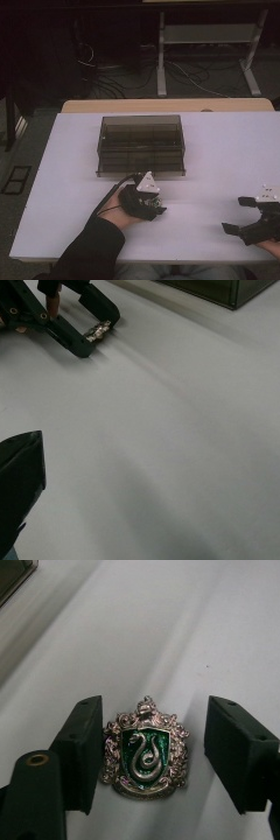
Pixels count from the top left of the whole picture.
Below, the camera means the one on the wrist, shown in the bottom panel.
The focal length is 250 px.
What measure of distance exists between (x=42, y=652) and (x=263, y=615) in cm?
12.5

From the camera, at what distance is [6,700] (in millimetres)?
119

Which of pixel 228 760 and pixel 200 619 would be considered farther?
pixel 200 619

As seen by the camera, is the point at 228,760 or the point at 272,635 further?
the point at 272,635

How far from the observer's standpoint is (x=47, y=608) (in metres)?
0.144

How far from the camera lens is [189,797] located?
0.104m

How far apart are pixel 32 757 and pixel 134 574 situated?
135mm

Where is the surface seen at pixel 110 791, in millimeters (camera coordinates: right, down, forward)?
(-12, 38, 103)

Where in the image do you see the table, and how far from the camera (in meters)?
(264, 630), 0.141 meters

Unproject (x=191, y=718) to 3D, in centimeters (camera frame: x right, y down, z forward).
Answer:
(2.4, 0.8, 11.8)

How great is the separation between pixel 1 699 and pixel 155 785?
83 mm

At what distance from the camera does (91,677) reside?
0.126 meters

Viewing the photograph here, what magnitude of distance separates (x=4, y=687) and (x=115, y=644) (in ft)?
0.196

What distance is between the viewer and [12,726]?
0.114 metres

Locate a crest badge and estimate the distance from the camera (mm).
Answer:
[146,755], 99 mm

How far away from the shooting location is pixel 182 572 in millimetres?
159

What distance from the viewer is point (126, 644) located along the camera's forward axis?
0.135 meters

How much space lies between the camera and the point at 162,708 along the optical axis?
0.120 m

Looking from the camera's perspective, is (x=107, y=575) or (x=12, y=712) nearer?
(x=12, y=712)
